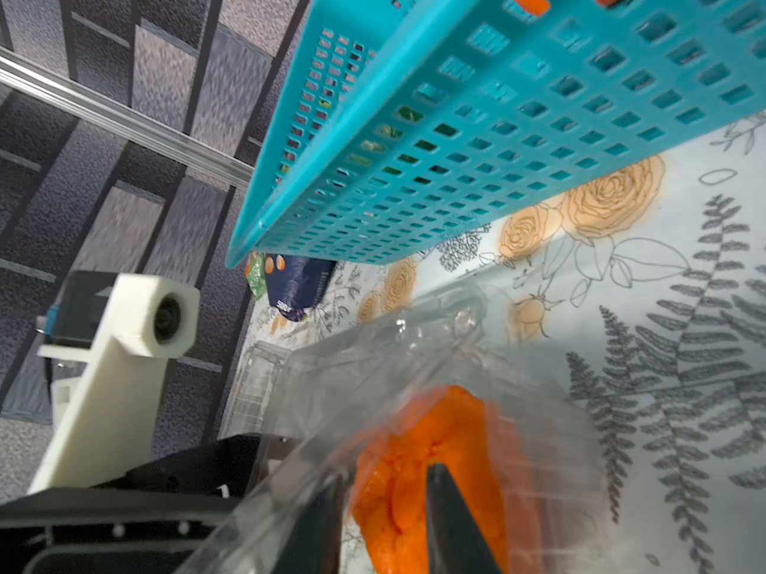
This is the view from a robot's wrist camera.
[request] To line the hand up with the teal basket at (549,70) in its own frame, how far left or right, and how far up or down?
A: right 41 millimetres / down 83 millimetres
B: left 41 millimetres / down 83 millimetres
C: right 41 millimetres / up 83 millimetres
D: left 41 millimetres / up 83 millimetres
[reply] C: right 41 millimetres / up 83 millimetres
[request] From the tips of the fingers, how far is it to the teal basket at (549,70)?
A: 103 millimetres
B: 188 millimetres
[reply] A: 103 millimetres
